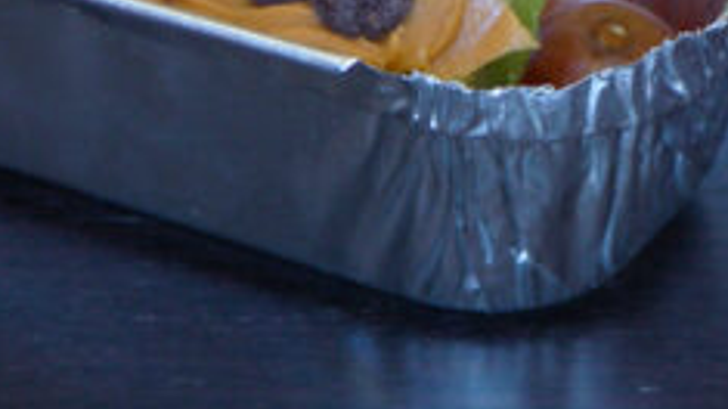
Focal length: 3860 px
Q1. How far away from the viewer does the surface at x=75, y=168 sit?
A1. 50.3 cm

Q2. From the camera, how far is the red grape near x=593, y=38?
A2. 51.1 cm

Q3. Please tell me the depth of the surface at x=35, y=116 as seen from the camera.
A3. 49.7 cm

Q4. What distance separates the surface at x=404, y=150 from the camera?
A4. 46.8 cm

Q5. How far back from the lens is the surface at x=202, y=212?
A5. 49.8 cm

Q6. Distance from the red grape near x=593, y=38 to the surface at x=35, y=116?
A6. 7.4 cm

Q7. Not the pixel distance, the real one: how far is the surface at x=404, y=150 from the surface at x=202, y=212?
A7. 4.1 cm

